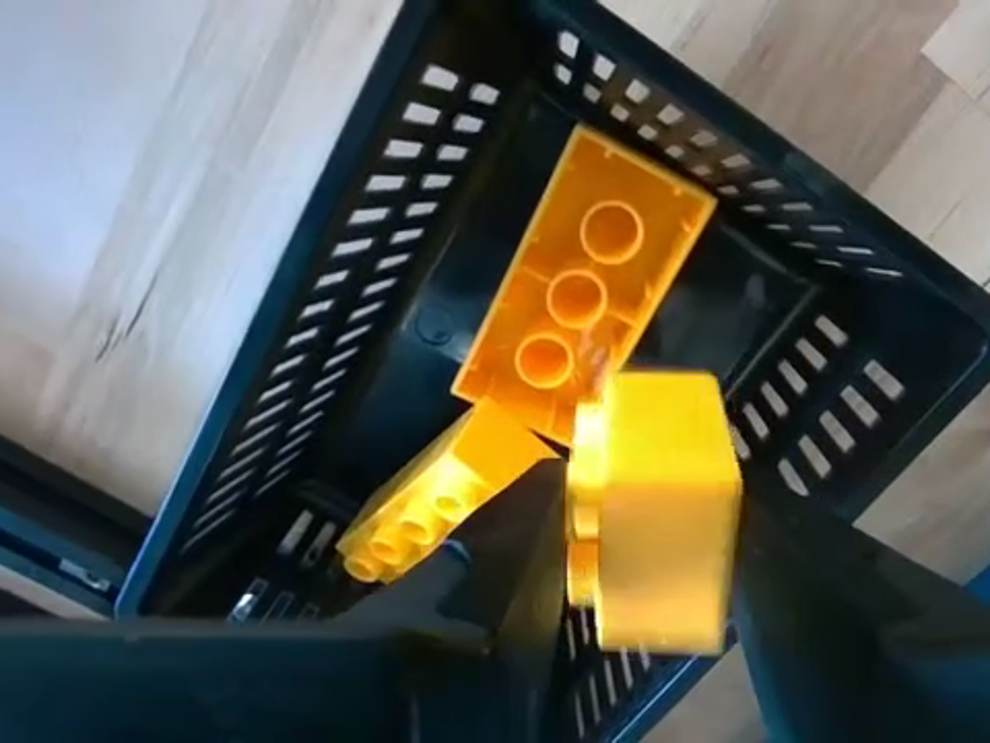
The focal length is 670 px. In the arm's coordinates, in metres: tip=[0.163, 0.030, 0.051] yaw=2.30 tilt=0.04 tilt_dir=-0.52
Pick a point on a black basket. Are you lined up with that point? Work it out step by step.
Black basket: pixel (339, 310)
Where the gripper would land: (652, 494)
Gap right in the image ≈ -0.063 m
Gap up in the image ≈ 0.021 m
Image right, in the arm's axes = (cos(yaw), sin(yaw)) = (cos(2.30), sin(2.30)) = (-0.666, 0.746)
Image up, in the arm's axes = (-sin(yaw), cos(yaw)) = (-0.746, -0.666)
Move = gap right × image right + gap up × image up = -0.063 × (-0.666, 0.746) + 0.021 × (-0.746, -0.666) = (0.026, -0.061) m
Target = tip + move = (0.163, 0.030) + (0.026, -0.061) = (0.189, -0.031) m
Distance to move = √(0.026² + (-0.061)²) = 0.066 m
Lined up (within 0.02 m)? 0.066 ≥ 0.02, so no
